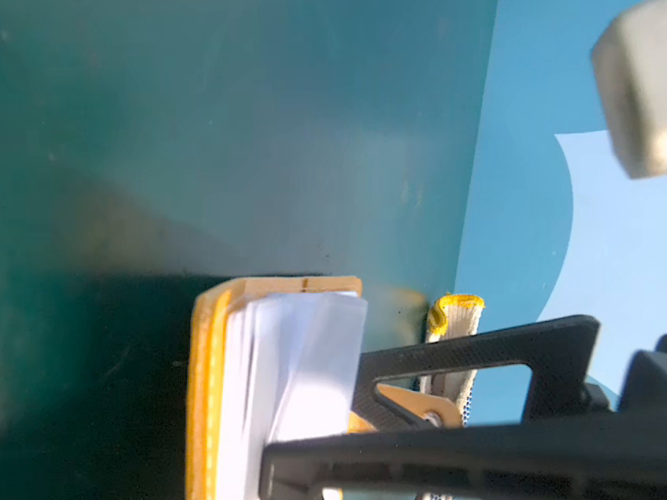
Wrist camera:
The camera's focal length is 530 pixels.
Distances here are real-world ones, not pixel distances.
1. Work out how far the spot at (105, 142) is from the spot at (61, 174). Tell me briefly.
Approximately 1.2 centimetres.
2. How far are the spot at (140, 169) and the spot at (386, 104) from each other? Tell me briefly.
Looks like 18.5 centimetres.
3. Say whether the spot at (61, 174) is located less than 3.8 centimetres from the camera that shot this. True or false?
false
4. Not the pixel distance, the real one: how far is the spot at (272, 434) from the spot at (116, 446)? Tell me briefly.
4.1 centimetres or so.
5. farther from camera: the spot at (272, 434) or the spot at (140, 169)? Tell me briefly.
That's the spot at (272, 434).
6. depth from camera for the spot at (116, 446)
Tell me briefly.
It's 9.3 centimetres away.
